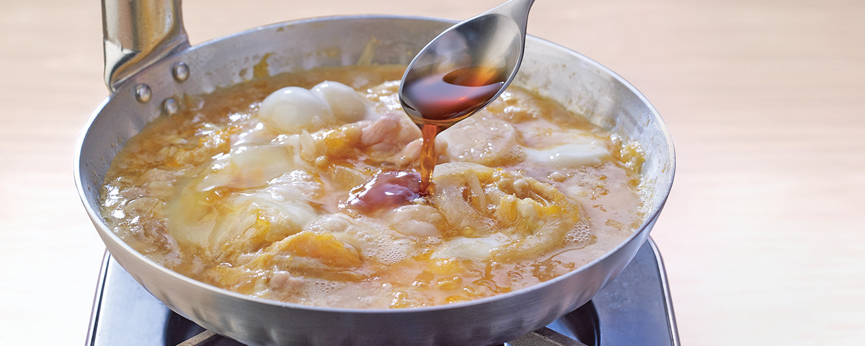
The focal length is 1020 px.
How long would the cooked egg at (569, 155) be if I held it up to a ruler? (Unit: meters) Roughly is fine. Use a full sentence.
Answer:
The physical length of the cooked egg at (569, 155) comes to roughly 0.03 m.
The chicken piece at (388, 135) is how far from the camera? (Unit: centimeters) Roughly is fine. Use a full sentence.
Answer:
The z-distance from the camera to the chicken piece at (388, 135) is 37 cm.
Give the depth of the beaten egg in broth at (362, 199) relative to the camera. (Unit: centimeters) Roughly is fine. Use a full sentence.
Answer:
The beaten egg in broth at (362, 199) sits 34 cm from the camera.
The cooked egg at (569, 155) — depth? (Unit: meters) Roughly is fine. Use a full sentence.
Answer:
From the lens, the cooked egg at (569, 155) is about 0.36 m away.
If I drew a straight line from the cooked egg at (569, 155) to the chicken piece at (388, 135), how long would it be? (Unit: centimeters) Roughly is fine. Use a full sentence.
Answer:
The chicken piece at (388, 135) lies at a distance from the cooked egg at (569, 155) of about 7 cm.
